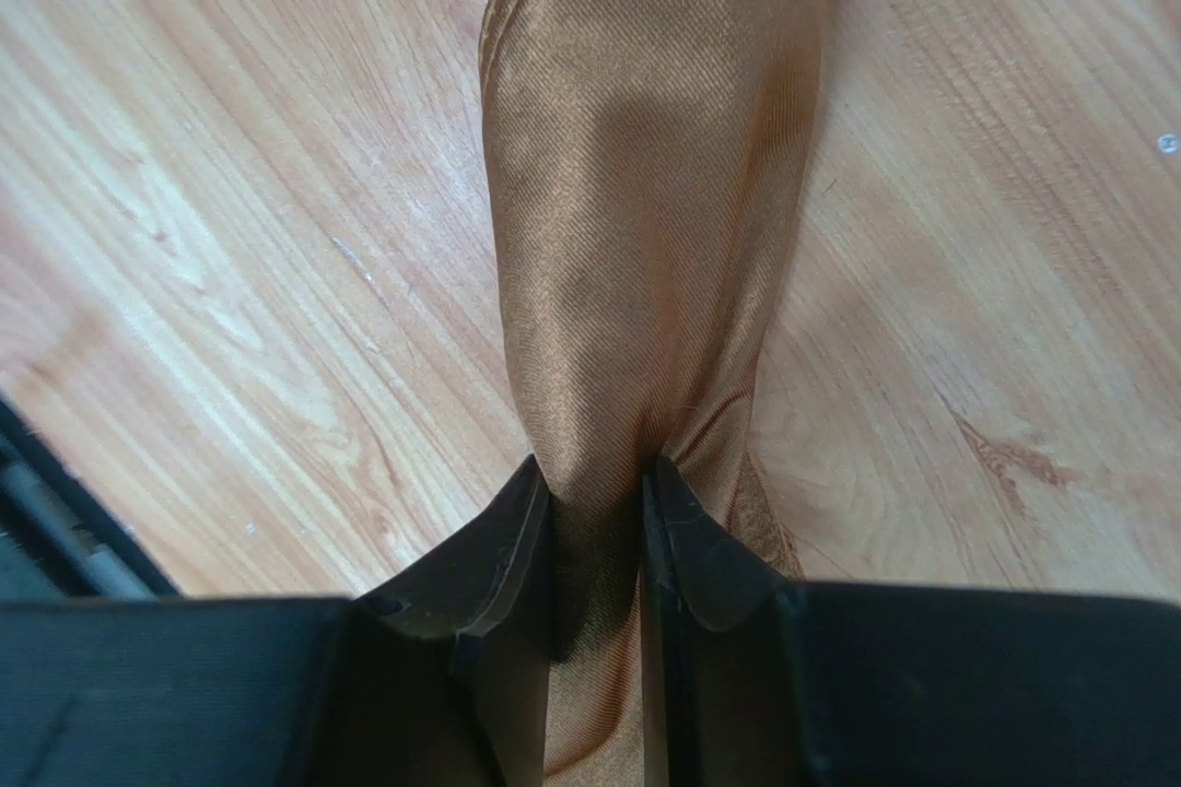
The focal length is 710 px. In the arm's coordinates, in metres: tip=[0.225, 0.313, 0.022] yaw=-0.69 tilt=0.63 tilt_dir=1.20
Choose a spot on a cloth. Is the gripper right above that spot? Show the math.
Cloth: pixel (650, 94)
Going straight down, the gripper lands at: (592, 472)
Error right in the image ≈ 0.016 m
Error up in the image ≈ 0.072 m
Image right, in the arm's axes = (cos(yaw), sin(yaw)) = (cos(-0.69), sin(-0.69)) = (0.771, -0.637)
Image up, in the arm's axes = (-sin(yaw), cos(yaw)) = (0.637, 0.771)
Move = error right · image right + error up · image up = 0.016 · (0.771, -0.637) + 0.072 · (0.637, 0.771) = (0.058, 0.045) m
New position = tip + move = (0.225, 0.313) + (0.058, 0.045) = (0.283, 0.358) m
Length of the move = √(0.058² + 0.045²) = 0.073 m
Lined up (within 0.02 m)? 0.073 ≥ 0.02, so no
